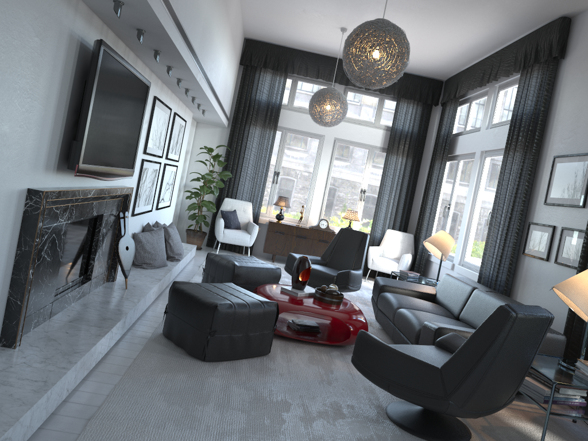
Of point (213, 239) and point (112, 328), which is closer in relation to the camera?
point (112, 328)

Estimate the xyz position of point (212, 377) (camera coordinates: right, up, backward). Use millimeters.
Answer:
(-465, -1016, -2914)

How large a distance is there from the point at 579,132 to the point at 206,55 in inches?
132

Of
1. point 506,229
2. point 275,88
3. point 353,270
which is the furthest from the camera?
point 275,88

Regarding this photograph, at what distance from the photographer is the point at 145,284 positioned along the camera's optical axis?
4.17 metres

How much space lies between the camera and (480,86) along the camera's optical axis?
21.4ft

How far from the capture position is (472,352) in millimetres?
2422

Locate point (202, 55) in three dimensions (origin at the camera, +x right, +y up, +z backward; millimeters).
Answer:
(-767, 1214, -4286)

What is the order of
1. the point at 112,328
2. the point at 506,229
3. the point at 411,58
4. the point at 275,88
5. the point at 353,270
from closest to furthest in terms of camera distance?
the point at 112,328 < the point at 506,229 < the point at 353,270 < the point at 411,58 < the point at 275,88

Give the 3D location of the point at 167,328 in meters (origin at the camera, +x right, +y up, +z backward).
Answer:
(-0.85, -0.86, -3.41)

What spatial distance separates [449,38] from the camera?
6.17 metres

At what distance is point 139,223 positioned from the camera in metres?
4.92

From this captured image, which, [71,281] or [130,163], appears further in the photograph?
[130,163]

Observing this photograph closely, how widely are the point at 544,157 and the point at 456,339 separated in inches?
103

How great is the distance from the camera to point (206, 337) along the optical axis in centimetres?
313

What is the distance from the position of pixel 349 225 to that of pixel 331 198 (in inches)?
24.2

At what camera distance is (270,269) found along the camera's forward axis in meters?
4.91

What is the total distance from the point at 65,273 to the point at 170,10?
5.65ft

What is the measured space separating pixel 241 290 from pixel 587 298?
2.20m

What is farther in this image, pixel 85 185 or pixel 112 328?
pixel 85 185

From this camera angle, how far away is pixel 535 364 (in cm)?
303

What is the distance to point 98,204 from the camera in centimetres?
341

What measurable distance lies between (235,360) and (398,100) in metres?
5.79
